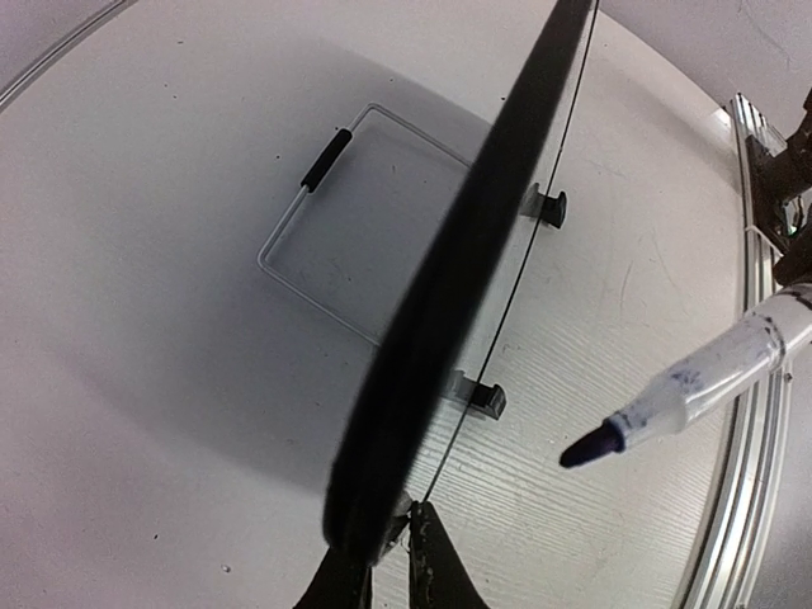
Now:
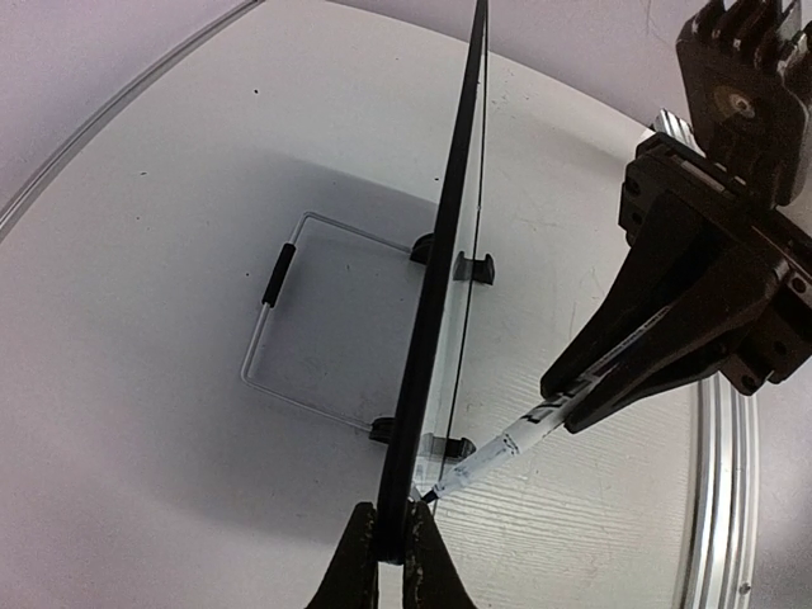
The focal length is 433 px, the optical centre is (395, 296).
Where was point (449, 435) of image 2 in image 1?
[480, 380]
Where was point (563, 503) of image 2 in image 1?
[587, 478]
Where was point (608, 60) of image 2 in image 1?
[693, 28]
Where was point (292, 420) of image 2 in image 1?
[301, 327]
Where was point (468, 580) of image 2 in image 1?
[470, 548]
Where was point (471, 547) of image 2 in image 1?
[480, 510]
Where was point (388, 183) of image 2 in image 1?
[451, 91]
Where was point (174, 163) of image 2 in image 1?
[216, 34]
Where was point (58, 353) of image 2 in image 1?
[50, 219]
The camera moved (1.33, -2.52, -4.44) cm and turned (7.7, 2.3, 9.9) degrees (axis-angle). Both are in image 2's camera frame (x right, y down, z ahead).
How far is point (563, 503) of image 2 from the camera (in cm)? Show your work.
Same point in image 1: (587, 478)
Lens distortion: too large to triangulate
Depth by eye ~ 29.0 cm
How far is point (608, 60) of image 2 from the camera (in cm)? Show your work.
Same point in image 1: (693, 28)
Lens distortion: too large to triangulate
Depth by eye ~ 57.2 cm
